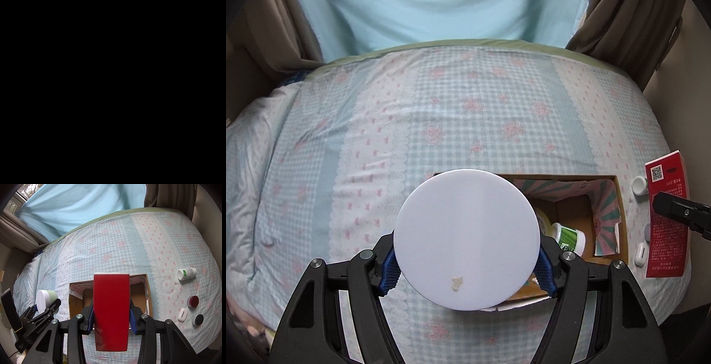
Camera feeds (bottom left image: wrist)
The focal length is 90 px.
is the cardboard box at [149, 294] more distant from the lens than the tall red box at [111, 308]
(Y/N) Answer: Y
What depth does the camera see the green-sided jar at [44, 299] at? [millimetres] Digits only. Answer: 152
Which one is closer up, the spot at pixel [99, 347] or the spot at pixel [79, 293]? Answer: spot at pixel [99, 347]
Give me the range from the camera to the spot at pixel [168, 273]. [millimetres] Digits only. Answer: 317
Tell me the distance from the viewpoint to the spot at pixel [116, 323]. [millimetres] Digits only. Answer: 85
